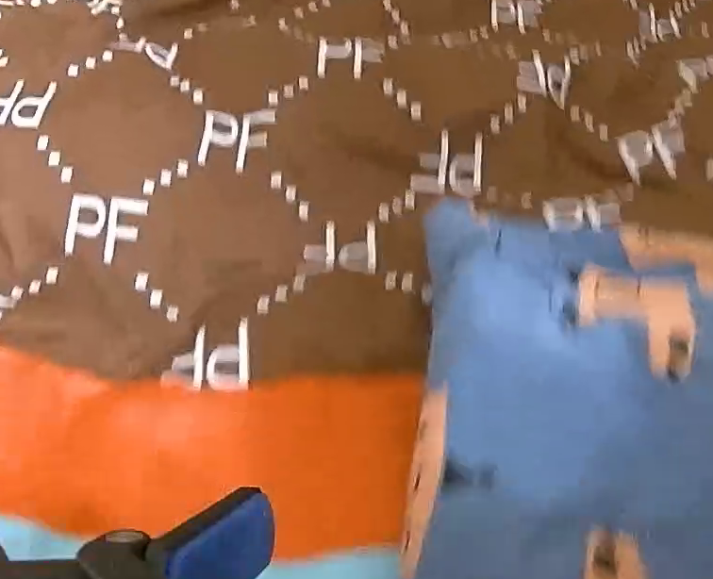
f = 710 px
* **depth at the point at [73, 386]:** 0.229 metres
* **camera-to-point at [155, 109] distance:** 0.293 metres
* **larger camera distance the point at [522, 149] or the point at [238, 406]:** the point at [522, 149]
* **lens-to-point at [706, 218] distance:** 0.260 metres
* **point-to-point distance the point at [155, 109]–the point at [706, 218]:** 0.239 metres
